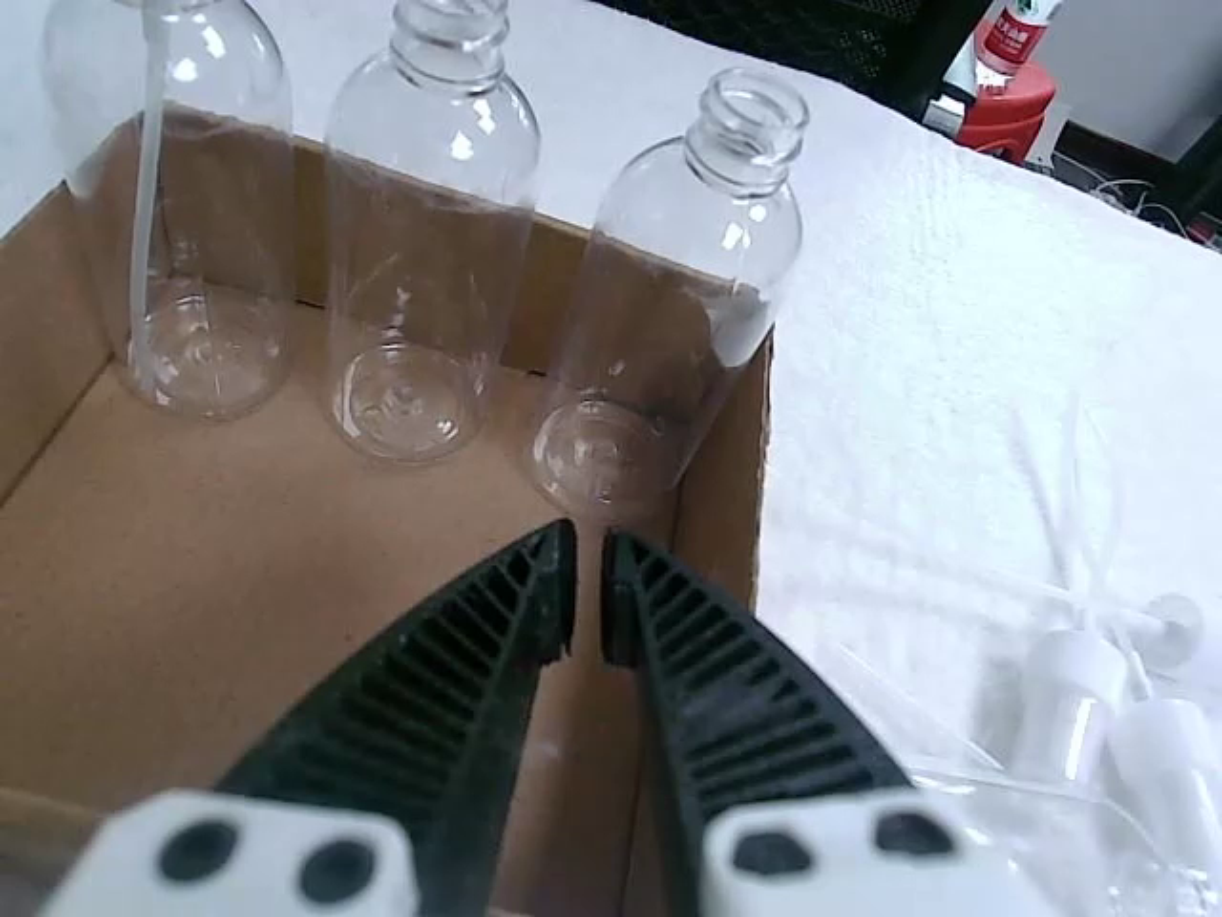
From the lens, the corner bottle is about 17.7 cm away.
For the corner bottle, the width is 4.4 cm.
